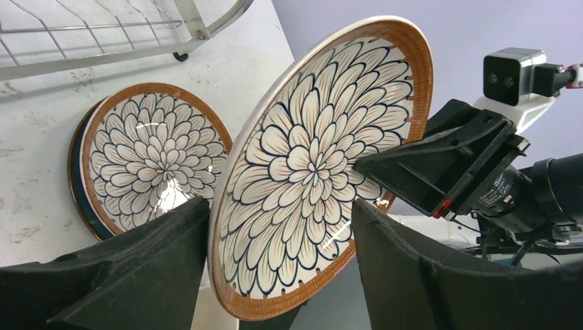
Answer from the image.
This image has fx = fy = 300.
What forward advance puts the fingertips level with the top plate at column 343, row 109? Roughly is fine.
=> 8 centimetres.
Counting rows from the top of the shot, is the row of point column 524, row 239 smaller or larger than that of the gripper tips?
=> Larger.
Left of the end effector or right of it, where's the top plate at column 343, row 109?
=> Right.
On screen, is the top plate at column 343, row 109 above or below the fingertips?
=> Above.
